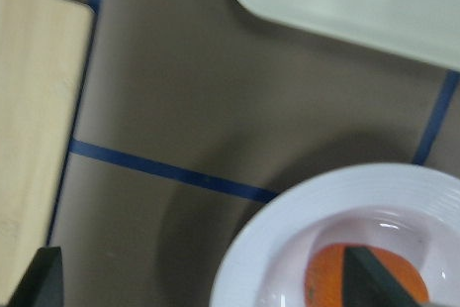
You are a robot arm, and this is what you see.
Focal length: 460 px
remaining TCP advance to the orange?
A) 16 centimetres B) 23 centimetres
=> A)
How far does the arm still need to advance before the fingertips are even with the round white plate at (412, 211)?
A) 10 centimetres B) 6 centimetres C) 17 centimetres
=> C)
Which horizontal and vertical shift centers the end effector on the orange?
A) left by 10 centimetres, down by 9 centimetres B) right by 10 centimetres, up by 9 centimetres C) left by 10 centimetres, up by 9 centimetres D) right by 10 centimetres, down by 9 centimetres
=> D)
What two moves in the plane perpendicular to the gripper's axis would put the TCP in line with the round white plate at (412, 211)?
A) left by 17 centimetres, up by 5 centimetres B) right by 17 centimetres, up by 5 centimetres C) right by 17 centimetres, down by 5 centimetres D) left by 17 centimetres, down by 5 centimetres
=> C)
